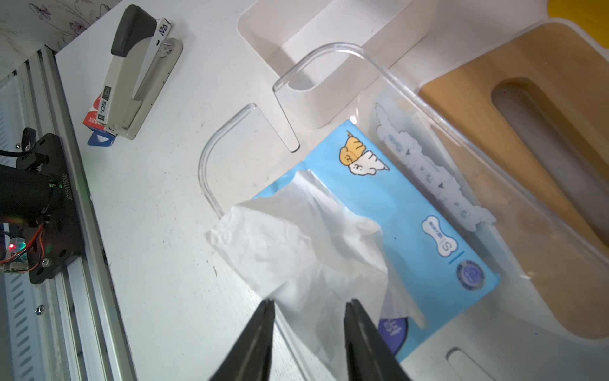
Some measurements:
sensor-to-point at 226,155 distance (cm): 25.5
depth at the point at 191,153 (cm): 26.8
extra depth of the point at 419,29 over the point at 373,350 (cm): 15.1
